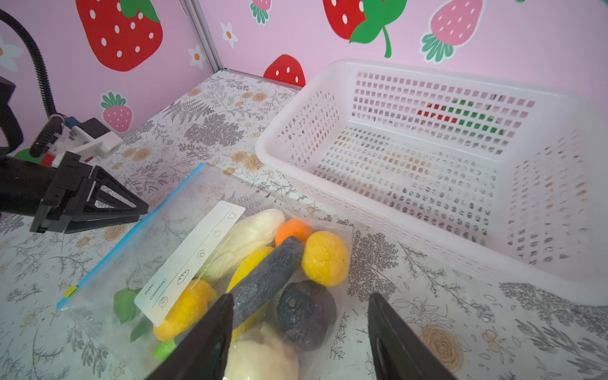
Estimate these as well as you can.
1. Where along the depth axis is the spot at pixel (328, 117), counting from the camera, in centimeters? Answer in a sentence.
The camera is 40.3 centimeters from the spot at pixel (328, 117).
2. Could you estimate how far the spot at pixel (93, 366) is from the camera, in centimeters? Tell me briefly.
Roughly 25.4 centimeters.
3. If you measured straight from the spot at pixel (93, 366) to the spot at pixel (257, 335) with a ruler, what would you get, in centimeters? Tell me briefly.
About 23.0 centimeters.
4. How far is the spot at pixel (465, 43) from where the picture was taken, in centimeters? Tell me briefly.
Close to 34.5 centimeters.
5. What's the distance to the spot at pixel (172, 175) from the camera position, in centimeters? Tell me briefly.
43.1 centimeters from the camera.
6. Estimate depth: the spot at pixel (95, 116). (in centimeters) Tell me briefly.
Around 53.1 centimeters.
7. Which has the lower depth value, the spot at pixel (257, 335) or the spot at pixel (125, 115)? Answer in a sentence.
The spot at pixel (257, 335) is nearer.
